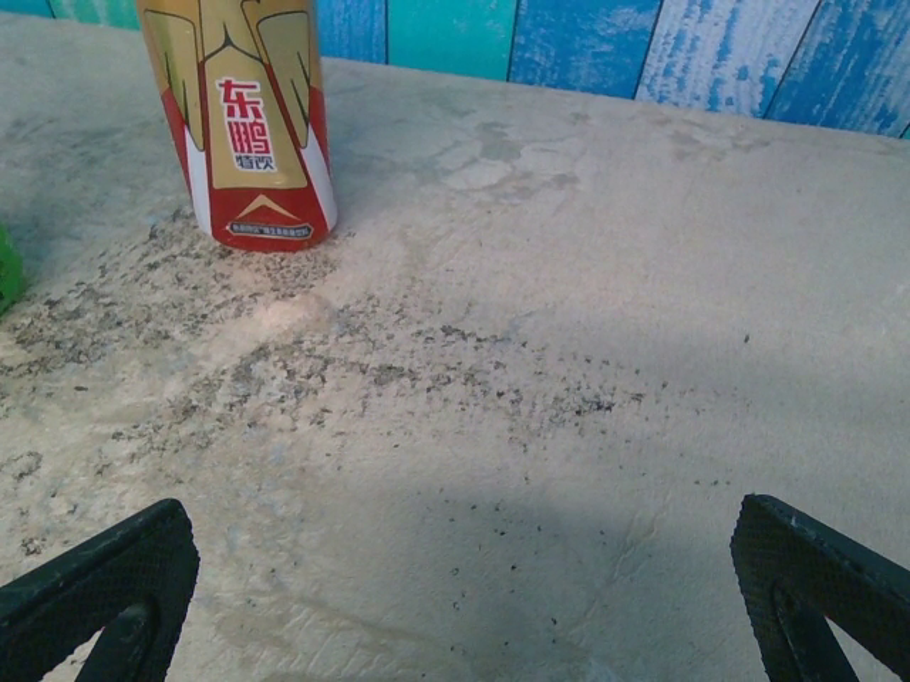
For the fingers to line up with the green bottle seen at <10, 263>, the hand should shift 19 cm to the left.
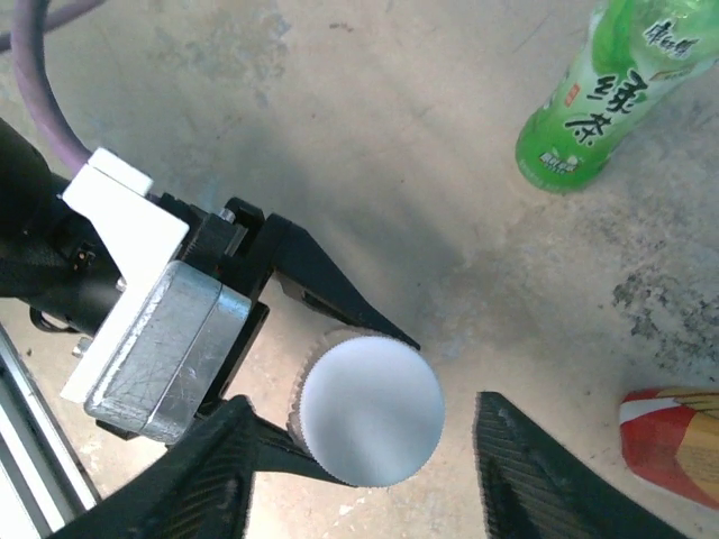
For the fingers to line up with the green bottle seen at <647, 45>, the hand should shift 13 cm to the right.
